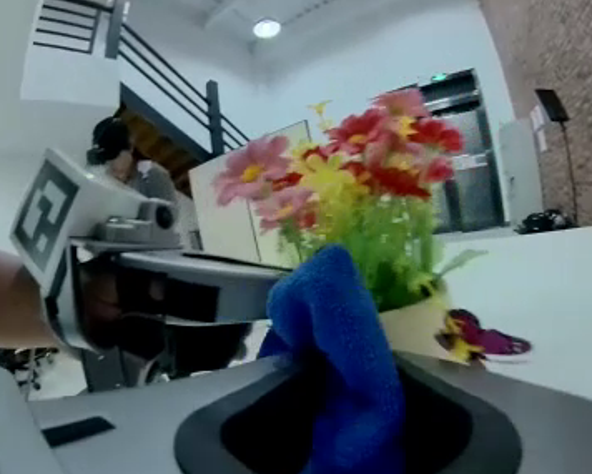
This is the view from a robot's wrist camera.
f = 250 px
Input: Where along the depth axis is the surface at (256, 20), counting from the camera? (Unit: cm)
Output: ~501.9 centimeters
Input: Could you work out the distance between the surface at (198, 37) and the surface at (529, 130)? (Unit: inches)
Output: ~257.9 inches
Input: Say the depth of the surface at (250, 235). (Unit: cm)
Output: ~293.6 centimeters
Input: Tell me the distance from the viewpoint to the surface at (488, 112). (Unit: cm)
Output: ~354.5 centimeters
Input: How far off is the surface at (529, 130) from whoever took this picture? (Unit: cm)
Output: ~259.0 centimeters
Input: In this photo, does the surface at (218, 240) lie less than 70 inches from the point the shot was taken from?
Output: no
